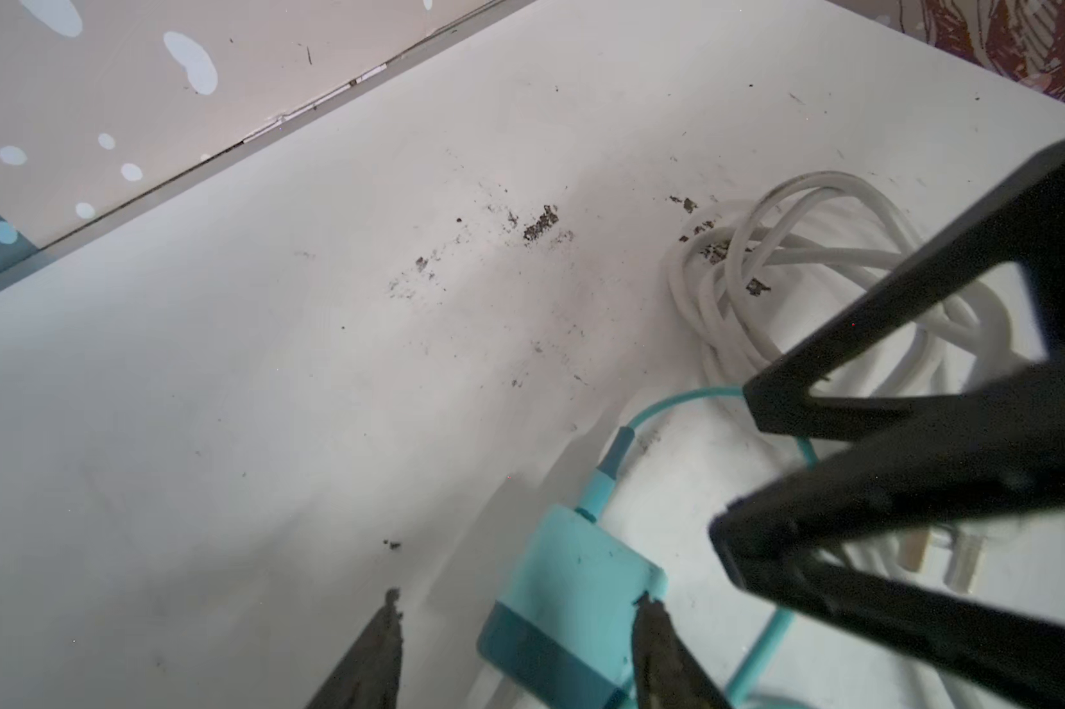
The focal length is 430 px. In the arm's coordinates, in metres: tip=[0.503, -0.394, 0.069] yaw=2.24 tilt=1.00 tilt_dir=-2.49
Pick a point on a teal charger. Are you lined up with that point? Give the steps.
Teal charger: pixel (556, 634)
Spot straight below the gripper: (506, 630)
Offset right in the picture ≈ 0.014 m
Offset up in the picture ≈ -0.002 m
Picture right, in the arm's axes = (cos(yaw), sin(yaw)) = (cos(2.24), sin(2.24)) = (-0.620, 0.784)
Picture up, in the arm's axes = (-sin(yaw), cos(yaw)) = (-0.784, -0.620)
Move = offset right * picture right + offset up * picture up = 0.014 * (-0.620, 0.784) + (-0.002) * (-0.784, -0.620) = (-0.007, 0.012) m
Goal = tip + move = (0.503, -0.394) + (-0.007, 0.012) = (0.496, -0.382) m
Distance to move = sqrt((-0.007)^2 + 0.012^2) = 0.014 m
Lined up (within 0.02 m)? 0.014 < 0.02, so yes
